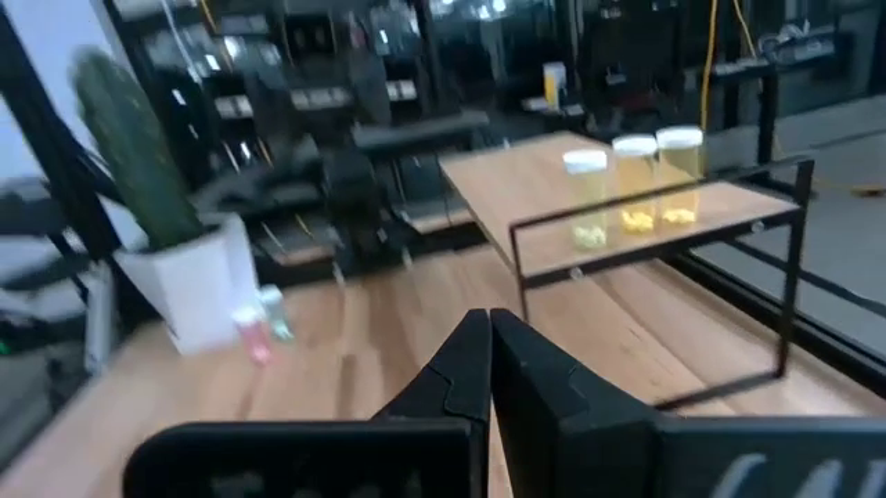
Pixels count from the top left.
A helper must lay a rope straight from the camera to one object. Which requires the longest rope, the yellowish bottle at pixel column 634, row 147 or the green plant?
the green plant
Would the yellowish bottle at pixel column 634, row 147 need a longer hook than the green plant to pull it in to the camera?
no
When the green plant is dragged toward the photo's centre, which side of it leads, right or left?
right
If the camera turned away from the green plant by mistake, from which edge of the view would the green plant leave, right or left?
left
